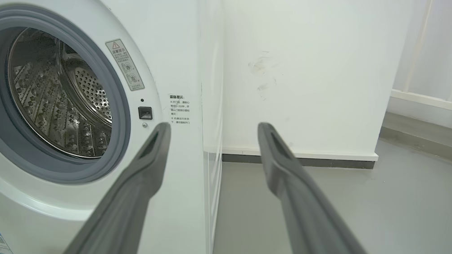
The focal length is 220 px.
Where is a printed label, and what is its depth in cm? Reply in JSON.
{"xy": [181, 110], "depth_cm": 34.4}
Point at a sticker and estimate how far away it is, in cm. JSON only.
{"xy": [115, 45], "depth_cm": 33.7}
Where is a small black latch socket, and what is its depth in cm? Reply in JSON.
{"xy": [145, 110], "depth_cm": 37.3}
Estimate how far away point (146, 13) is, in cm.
29.6
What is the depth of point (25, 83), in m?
0.632
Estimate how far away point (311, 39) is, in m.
0.838
